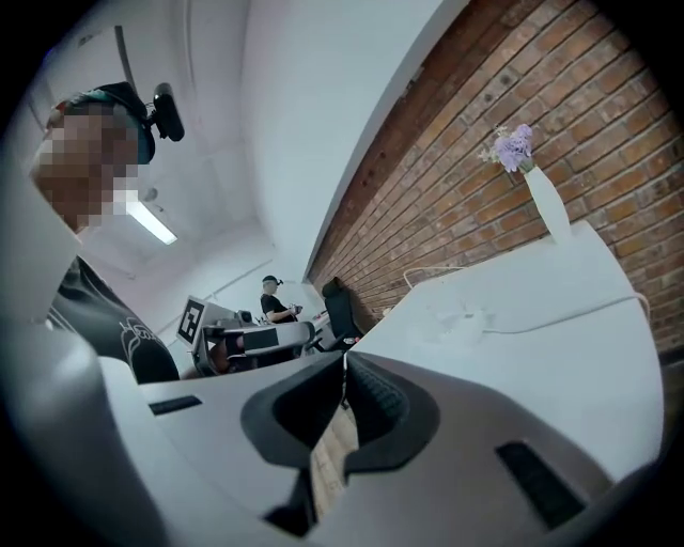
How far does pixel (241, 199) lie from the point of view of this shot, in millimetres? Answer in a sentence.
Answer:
The estimated depth of pixel (241, 199) from the camera is 2395 mm.
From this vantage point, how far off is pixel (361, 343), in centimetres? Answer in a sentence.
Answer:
Pixel (361, 343) sits 65.8 cm from the camera.
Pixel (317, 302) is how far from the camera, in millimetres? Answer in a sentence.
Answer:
From the viewpoint of this photo, pixel (317, 302) is 2939 mm away.
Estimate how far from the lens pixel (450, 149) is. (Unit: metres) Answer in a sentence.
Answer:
Measured from the camera, pixel (450, 149) is 0.421 m away.
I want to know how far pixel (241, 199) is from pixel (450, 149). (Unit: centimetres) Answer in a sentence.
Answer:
distance from pixel (241, 199) to pixel (450, 149) is roughly 304.0 cm
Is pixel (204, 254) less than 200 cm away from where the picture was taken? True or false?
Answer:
false
